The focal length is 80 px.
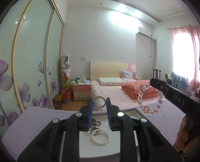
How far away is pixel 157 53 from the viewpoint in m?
2.363

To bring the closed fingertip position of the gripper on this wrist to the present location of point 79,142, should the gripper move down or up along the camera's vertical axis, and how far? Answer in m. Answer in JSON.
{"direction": "down", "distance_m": 0.176}

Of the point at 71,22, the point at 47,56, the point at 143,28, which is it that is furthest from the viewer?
the point at 143,28

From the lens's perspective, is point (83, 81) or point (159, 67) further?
point (159, 67)

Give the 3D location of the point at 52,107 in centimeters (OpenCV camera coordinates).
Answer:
(-99.7, 55.6, 133.3)

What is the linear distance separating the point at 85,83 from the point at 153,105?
168.1cm

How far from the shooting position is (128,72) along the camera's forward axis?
2.232 m

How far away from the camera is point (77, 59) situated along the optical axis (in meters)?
2.055

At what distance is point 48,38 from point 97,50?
4.602 feet

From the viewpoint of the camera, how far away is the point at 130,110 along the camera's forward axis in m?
0.363

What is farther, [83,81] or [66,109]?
[83,81]

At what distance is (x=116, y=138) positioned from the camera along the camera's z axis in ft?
0.711

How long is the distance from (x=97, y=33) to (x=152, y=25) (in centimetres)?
274.0

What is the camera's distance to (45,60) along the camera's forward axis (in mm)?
1098

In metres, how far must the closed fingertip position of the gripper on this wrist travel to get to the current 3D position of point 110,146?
0.194

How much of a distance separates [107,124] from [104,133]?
57 millimetres

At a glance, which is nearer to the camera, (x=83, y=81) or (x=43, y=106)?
(x=43, y=106)

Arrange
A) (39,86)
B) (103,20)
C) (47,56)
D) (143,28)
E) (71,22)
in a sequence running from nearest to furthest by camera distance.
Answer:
(39,86) → (47,56) → (71,22) → (103,20) → (143,28)

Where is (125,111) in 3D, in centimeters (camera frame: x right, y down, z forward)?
(13.0, 15.3, 35.8)

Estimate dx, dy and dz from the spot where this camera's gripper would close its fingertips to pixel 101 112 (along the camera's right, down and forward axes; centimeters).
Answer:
(0.7, 11.1, 21.3)

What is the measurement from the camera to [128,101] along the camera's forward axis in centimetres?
112.8

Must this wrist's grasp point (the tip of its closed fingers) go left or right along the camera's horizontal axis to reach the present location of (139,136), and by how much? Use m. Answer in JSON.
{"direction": "right", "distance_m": 0.039}

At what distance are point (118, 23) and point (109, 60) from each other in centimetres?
139.0

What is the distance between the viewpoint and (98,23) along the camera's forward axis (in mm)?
1903

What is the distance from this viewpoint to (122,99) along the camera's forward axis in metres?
1.207

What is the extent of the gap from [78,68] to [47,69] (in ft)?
3.350

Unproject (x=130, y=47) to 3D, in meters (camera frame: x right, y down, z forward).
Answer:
(1.017, -1.148, 2.262)
